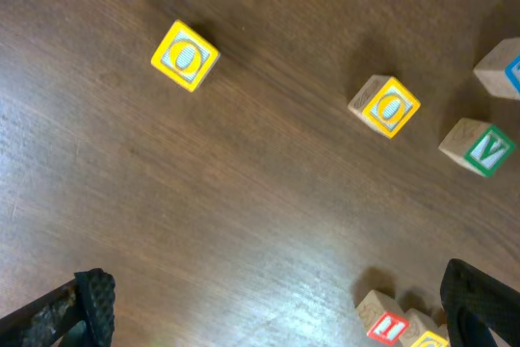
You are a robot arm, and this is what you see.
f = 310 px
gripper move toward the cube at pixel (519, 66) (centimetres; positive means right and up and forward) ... (+17.1, +4.5, +15.1)
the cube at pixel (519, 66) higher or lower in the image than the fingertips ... higher
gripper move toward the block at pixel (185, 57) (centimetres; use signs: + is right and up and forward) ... (-5.0, +5.2, +13.2)
